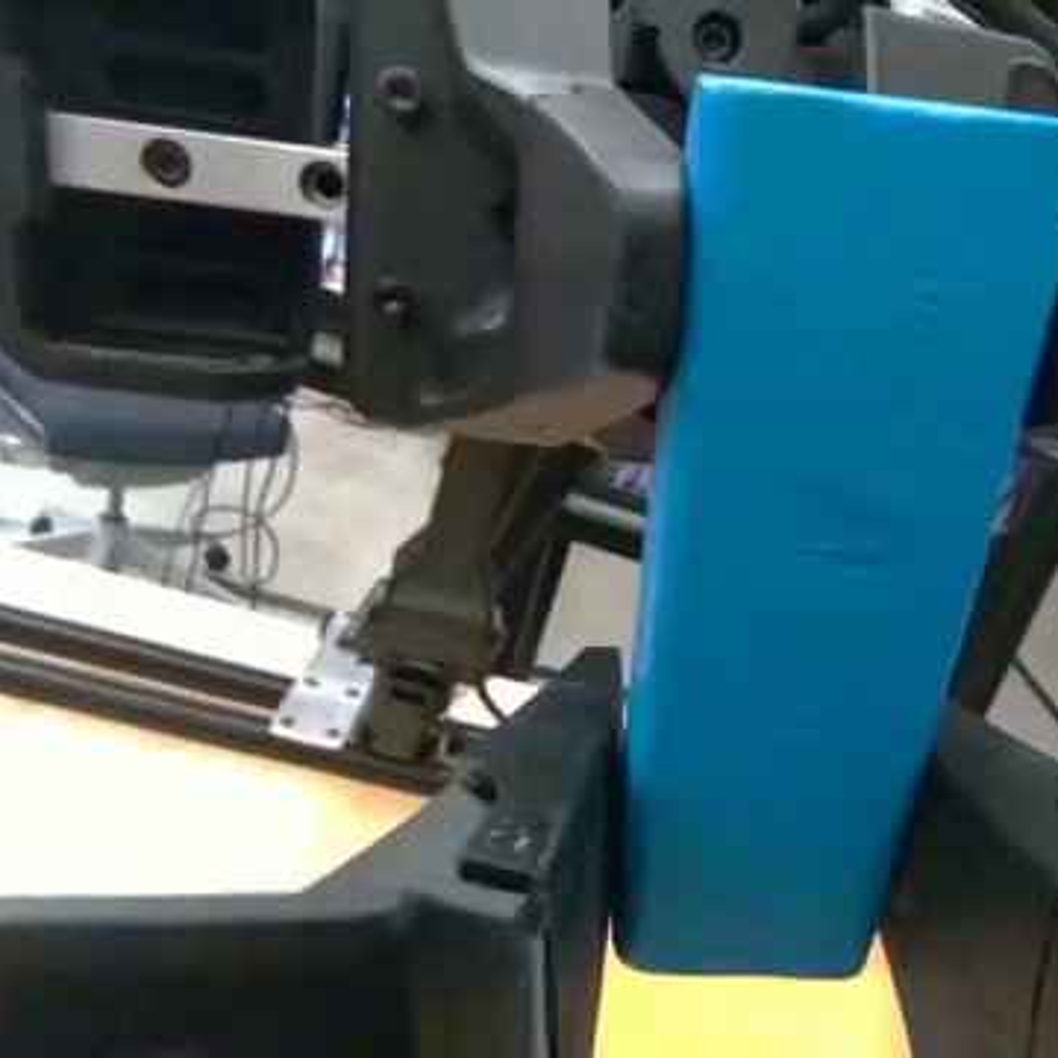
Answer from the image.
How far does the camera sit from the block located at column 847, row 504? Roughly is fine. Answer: 8 cm.
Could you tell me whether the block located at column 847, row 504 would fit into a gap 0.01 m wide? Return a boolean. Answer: False
